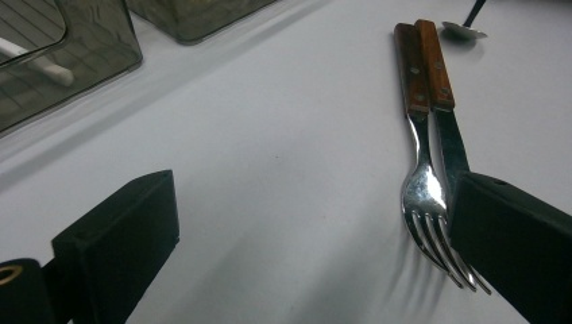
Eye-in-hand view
Which is further off, pixel (402, 100) or pixel (478, 180)?
Answer: pixel (402, 100)
If you stretched a string from pixel (478, 180) straight to pixel (66, 169), how long would it be? A rough figure will do.
Answer: roughly 7 inches
Pixel (542, 280) vs pixel (66, 169): is the first one nearer the camera?
Answer: yes
How far apart, point to point, are pixel (316, 103) and pixel (542, 280)? A rough figure will do.
Answer: roughly 5 inches
What's the spatial distance between pixel (250, 290) and pixel (262, 181)? A rough figure will do.
Answer: roughly 2 inches
